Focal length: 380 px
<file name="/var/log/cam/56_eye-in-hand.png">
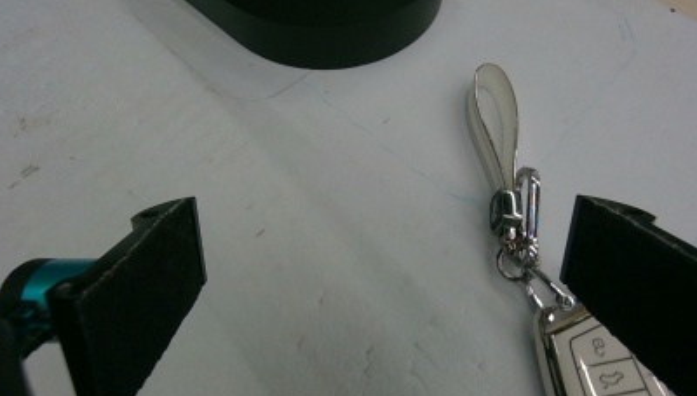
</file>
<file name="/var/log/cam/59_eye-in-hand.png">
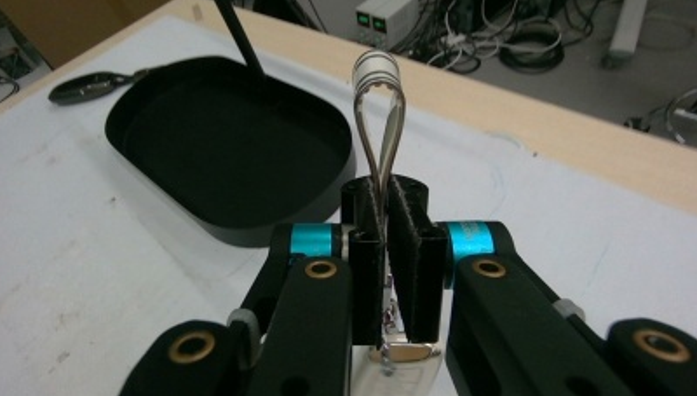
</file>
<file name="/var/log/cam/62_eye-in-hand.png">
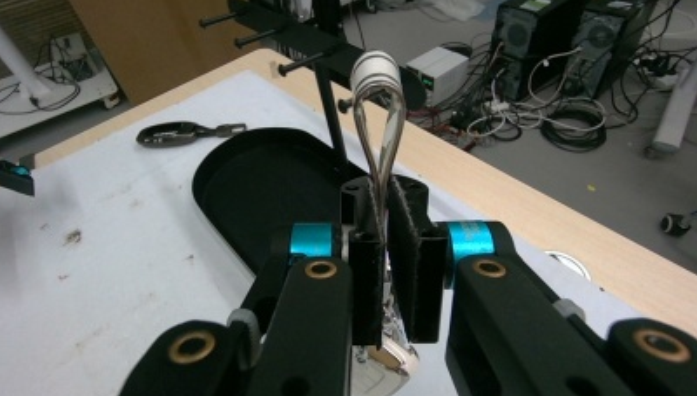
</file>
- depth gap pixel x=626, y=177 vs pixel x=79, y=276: 0.827 metres
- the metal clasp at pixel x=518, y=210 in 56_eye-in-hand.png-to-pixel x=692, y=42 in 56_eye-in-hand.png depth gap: 0.057 metres
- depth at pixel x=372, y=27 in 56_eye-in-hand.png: 0.196 metres
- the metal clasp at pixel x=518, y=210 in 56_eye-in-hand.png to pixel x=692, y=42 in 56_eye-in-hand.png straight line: 0.173 metres
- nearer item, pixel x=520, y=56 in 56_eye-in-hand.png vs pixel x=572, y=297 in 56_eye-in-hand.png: pixel x=572, y=297 in 56_eye-in-hand.png
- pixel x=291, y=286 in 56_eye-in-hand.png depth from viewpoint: 0.166 metres
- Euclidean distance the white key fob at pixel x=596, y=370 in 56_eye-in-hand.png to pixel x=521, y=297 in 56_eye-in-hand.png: 0.037 metres
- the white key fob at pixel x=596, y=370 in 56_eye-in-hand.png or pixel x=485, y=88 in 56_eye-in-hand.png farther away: pixel x=485, y=88 in 56_eye-in-hand.png
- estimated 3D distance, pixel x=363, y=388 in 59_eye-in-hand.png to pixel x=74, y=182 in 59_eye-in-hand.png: 0.358 metres
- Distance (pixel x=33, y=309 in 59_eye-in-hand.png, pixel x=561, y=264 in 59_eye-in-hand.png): 0.397 metres
